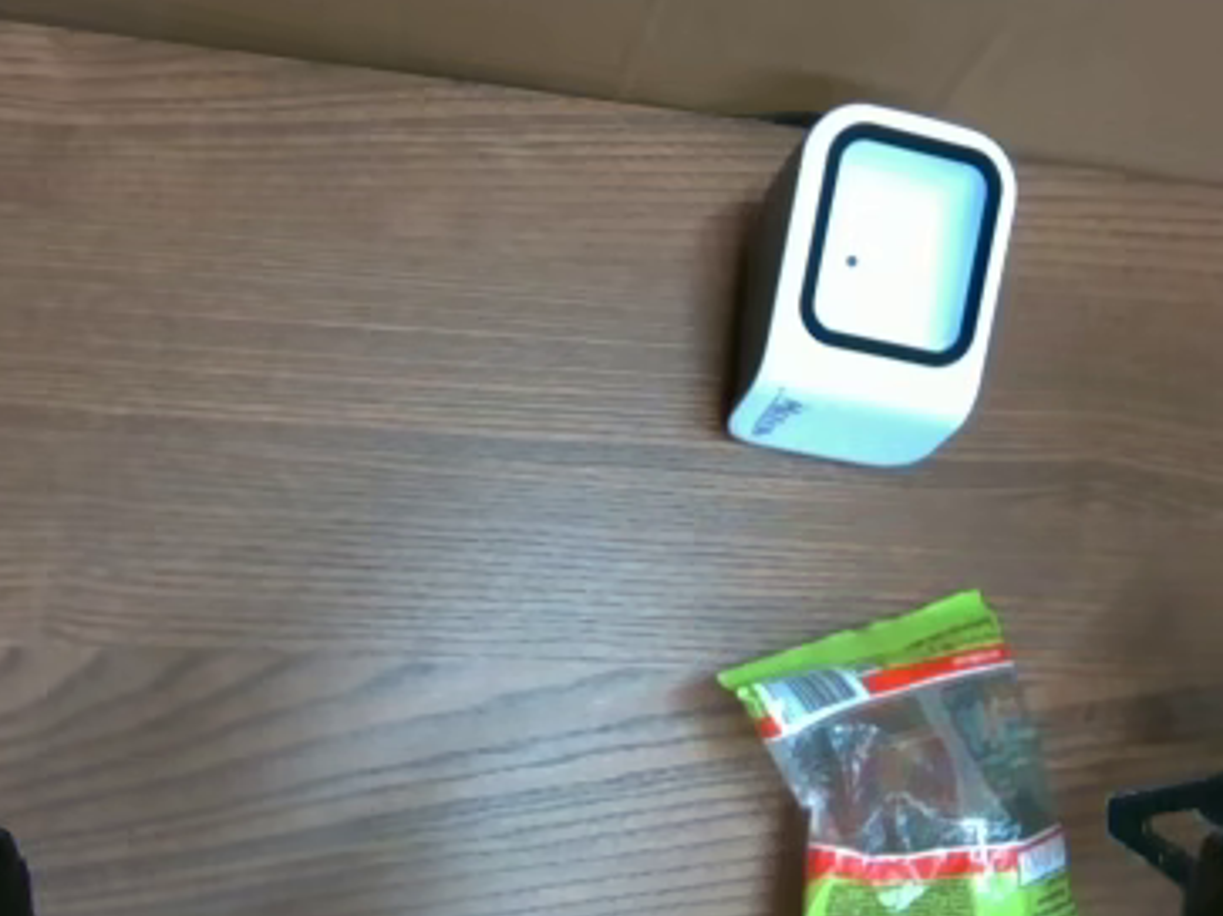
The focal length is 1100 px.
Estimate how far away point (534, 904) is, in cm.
40.5
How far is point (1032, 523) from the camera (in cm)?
48.7
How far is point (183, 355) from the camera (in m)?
0.426
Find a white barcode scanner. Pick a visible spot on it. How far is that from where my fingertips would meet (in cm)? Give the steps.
Where the fingertips would meet: at (578, 893), depth ≈ 9.5 cm
White barcode scanner: at (874, 271), depth ≈ 41.7 cm
Ahead = object depth - fingertip depth = 41.7 - 9.5 = 32.2 cm
Right of the fingertips ≈ 10.9 cm
Down from the fingertips ≈ -12.3 cm
Distance = √(ahead² + right² + down²) = √(32.2² + 10.9² + (-12.3)²) = 36.2 cm
